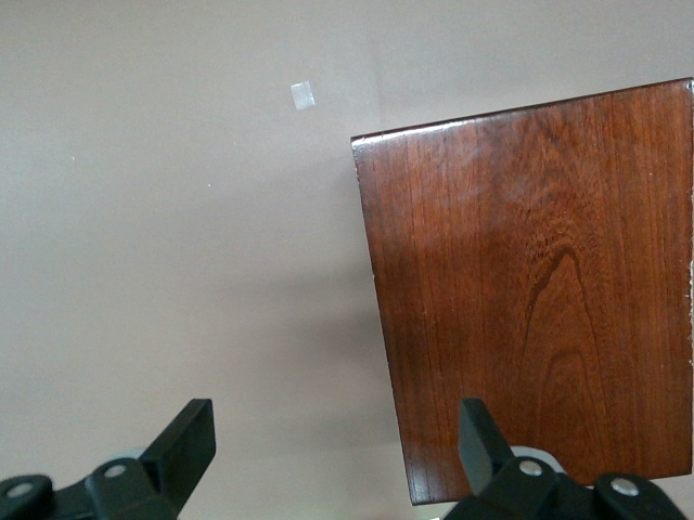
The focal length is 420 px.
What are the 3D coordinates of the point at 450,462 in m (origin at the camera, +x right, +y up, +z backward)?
(0.092, -0.182, -0.386)

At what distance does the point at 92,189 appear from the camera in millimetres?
552

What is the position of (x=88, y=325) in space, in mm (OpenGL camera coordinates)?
(-375, -87, -597)

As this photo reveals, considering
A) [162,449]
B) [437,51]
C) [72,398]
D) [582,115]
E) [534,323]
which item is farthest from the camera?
[72,398]

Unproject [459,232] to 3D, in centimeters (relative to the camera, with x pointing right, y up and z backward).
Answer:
(8.7, 2.6, -33.6)

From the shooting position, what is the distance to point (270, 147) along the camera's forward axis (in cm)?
53.0

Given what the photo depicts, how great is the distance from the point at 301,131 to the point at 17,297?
1.542 ft

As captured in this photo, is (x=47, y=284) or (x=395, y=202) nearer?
(x=395, y=202)

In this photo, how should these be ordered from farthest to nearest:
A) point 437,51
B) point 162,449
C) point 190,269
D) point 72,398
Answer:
point 72,398, point 190,269, point 437,51, point 162,449

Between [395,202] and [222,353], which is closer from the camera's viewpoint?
[395,202]

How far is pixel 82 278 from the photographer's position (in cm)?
58.1

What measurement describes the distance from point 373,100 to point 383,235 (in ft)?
0.809

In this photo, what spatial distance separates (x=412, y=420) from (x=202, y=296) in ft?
1.126

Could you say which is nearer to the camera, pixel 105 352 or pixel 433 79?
pixel 433 79

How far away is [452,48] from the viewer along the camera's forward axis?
19.48 inches

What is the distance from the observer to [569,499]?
0.325 feet

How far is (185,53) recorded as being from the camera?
0.509 metres

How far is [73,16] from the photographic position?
50.6 cm

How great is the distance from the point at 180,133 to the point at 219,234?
0.136m

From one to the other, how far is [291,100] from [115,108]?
22.5cm

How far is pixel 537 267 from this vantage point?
34.0 centimetres

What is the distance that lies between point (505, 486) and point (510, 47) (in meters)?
0.524

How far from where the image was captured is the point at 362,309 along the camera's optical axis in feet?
1.876
